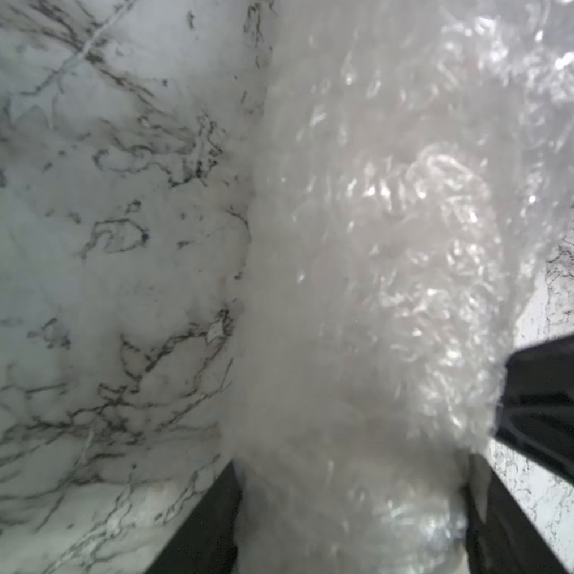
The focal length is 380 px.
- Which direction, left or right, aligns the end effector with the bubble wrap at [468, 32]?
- Going by the photo, right.
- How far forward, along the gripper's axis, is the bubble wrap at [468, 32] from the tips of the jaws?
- Looks like 1.2 centimeters.
